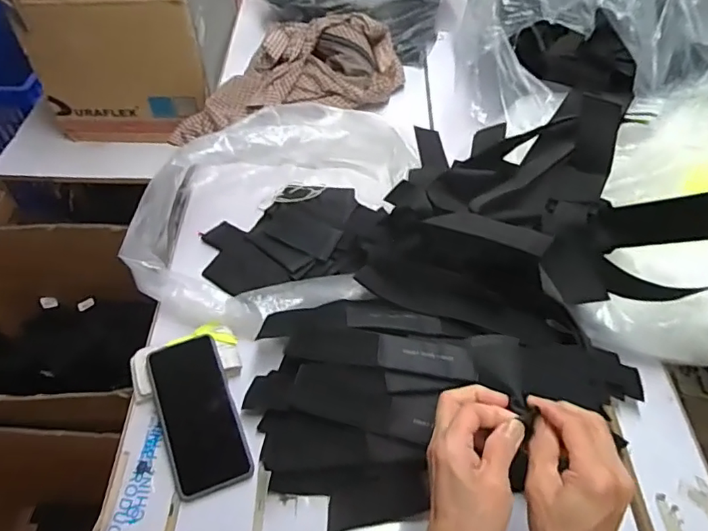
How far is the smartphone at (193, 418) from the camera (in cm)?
58.3
